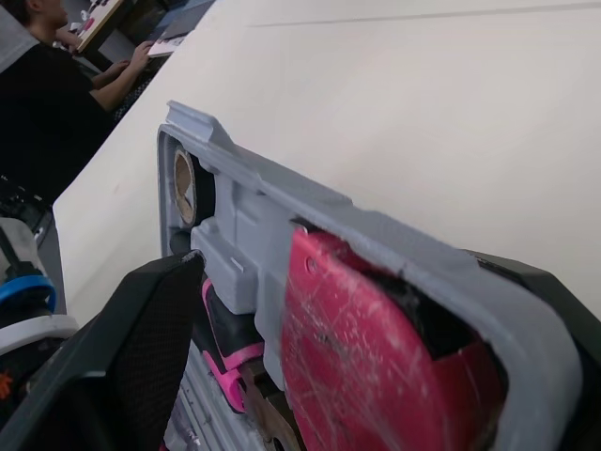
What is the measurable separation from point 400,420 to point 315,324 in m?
0.03

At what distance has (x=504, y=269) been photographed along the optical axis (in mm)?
74

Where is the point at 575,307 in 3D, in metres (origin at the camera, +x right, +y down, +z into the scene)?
(0.049, 0.014, 0.065)

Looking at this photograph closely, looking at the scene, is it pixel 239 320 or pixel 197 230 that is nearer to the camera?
pixel 239 320

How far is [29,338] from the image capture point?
0.569ft

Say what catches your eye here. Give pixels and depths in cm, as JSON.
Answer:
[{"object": "tape measure", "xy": [365, 377], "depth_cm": 7.0}]

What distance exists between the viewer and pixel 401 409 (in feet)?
0.21

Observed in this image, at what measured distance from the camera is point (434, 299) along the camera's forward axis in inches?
2.48

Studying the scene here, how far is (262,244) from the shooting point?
123 millimetres

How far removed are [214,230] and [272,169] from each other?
0.06 metres

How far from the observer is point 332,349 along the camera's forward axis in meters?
0.08

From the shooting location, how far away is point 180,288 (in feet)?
0.28

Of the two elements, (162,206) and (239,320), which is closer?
(239,320)

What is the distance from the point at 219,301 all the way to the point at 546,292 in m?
0.11

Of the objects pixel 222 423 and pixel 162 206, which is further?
pixel 162 206

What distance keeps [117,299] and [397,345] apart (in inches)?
2.00

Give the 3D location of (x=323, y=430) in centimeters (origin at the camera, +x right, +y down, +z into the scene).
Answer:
(0.6, 4.9, 8.8)

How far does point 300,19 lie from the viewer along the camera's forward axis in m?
0.40
